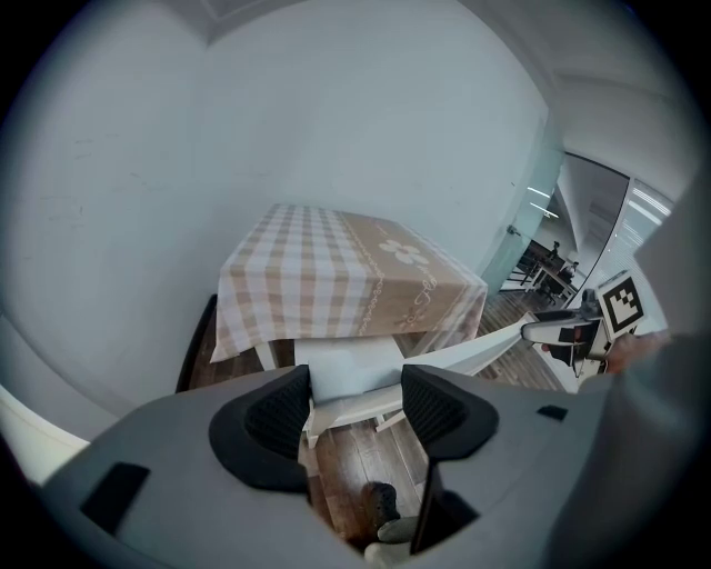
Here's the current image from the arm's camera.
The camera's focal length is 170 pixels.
Where in the image do you see any seat, and how far from the camera (in cm)? Answer missing if you can't see it.
[347, 366], 9.2 centimetres
